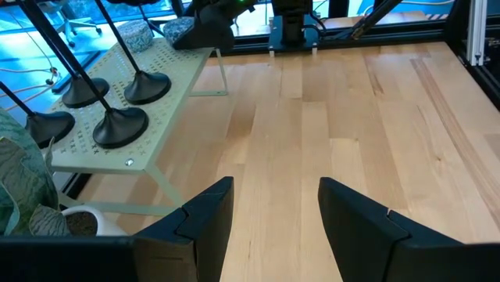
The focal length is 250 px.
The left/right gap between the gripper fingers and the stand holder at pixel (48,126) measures 10.9 in left.
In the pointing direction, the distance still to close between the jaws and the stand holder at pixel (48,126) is 8.5 in.
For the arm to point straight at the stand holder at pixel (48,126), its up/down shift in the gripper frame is 1.4 in down.
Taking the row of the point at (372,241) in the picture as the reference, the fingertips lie above it.
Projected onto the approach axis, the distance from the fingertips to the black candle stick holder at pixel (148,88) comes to 10.3 in.
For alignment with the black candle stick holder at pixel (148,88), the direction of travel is left.
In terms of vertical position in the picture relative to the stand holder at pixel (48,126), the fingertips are further down.
